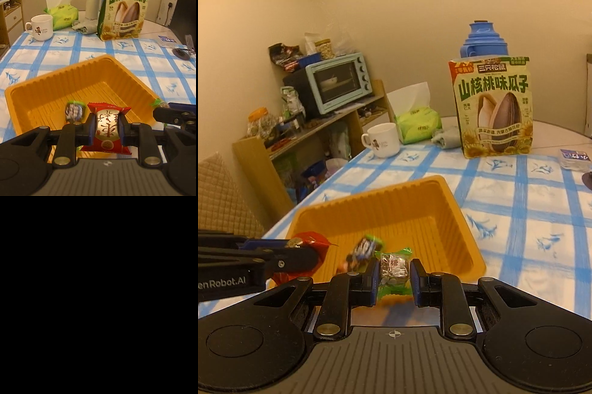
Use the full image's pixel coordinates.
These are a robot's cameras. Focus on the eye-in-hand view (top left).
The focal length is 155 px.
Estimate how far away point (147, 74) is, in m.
0.467
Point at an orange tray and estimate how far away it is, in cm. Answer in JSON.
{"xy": [62, 80], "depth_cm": 33.8}
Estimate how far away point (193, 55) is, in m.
0.619
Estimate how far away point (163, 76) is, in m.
0.471
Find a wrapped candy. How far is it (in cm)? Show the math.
Pixel: (74, 111)
Edges: (65, 110), (85, 114)
Size in the image = sqrt((85 - 65)^2 + (114 - 110)^2) = 20 px
Physical size: about 4.2 cm
Distance = focal length * physical size / size in the image = 155 * 4.2 / 20 = 32.5 cm
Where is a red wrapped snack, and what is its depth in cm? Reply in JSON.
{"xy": [107, 130], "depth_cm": 13.5}
